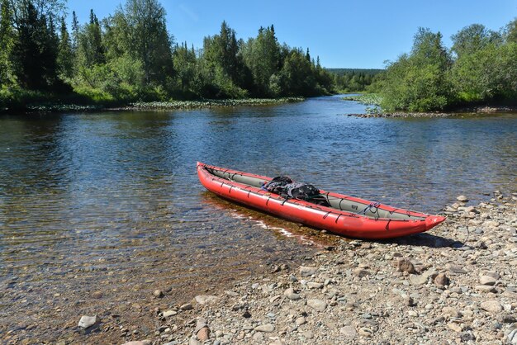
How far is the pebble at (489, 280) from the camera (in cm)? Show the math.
Edge pixels: (479, 279), (496, 281)
Real size ≈ 29.6 cm
Apparent size = √((496 - 479)² + (281 - 279)²) = 17 px
Focal length ≈ 380 px
Distance from the camera = focal length · real size / apparent size = 380 · 29.6 / 17 = 661.6 cm
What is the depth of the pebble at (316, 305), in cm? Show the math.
Edge pixels: (307, 300), (325, 309)
Real size ≈ 31.3 cm
Apparent size = √((325 - 307)² + (309 - 300)²) = 20 px
Distance from the camera = focal length · real size / apparent size = 380 · 31.3 / 20 = 594.7 cm
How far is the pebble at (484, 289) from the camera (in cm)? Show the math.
Edge pixels: (474, 288), (496, 289)
Real size ≈ 35.4 cm
Apparent size = √((496 - 474)² + (289 - 288)²) = 22 px
Distance from the camera = focal length · real size / apparent size = 380 · 35.4 / 22 = 611.5 cm
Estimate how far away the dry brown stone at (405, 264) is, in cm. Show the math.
Edge pixels: (396, 266), (414, 266)
Real size ≈ 32.8 cm
Apparent size = 414 - 396 = 18 px
Distance from the camera = focal length · real size / apparent size = 380 · 32.8 / 18 = 692.4 cm
